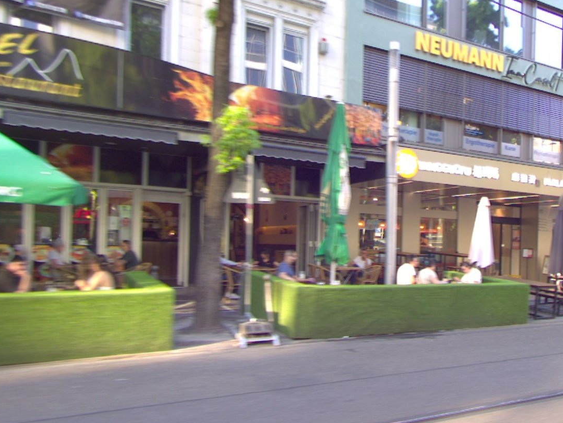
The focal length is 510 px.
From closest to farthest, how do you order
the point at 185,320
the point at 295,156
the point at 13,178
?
the point at 13,178, the point at 185,320, the point at 295,156

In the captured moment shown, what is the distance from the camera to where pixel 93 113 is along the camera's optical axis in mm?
9998

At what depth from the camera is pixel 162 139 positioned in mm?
10415

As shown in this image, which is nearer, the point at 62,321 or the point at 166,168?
the point at 62,321

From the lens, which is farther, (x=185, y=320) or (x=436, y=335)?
(x=185, y=320)

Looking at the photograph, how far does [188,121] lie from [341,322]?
518cm

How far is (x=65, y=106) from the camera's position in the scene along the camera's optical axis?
10.1 m

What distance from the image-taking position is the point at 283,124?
11744mm

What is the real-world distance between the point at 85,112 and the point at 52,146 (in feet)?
8.68

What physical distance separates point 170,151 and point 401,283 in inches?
264

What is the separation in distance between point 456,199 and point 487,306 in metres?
7.21

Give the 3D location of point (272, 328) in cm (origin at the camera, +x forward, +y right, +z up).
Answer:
(871, -13, -191)

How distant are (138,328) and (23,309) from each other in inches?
55.0

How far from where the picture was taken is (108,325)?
279 inches

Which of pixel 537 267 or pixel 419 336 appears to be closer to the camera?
pixel 419 336

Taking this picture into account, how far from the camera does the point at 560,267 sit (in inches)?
464

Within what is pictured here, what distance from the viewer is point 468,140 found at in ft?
54.9

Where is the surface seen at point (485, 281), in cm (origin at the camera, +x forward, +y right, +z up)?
(979, 409, -135)

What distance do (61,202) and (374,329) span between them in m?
5.22

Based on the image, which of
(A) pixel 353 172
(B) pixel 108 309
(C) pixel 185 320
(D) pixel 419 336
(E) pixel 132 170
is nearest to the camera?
(B) pixel 108 309

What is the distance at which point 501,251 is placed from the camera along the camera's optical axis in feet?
63.1

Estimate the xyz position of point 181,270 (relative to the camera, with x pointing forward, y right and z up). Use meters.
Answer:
(13.39, -2.51, -1.46)

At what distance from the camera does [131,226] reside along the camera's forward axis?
41.6 ft
